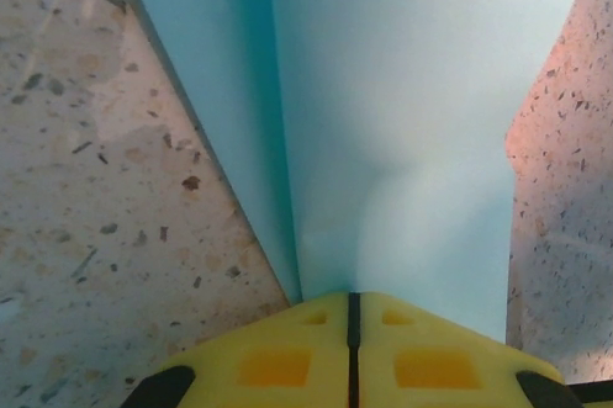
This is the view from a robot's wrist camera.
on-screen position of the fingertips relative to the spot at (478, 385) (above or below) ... above
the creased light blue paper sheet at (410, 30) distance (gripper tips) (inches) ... 2.2
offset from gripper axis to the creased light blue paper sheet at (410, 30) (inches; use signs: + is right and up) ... (0.4, 2.0)
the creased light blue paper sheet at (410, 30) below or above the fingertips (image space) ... above
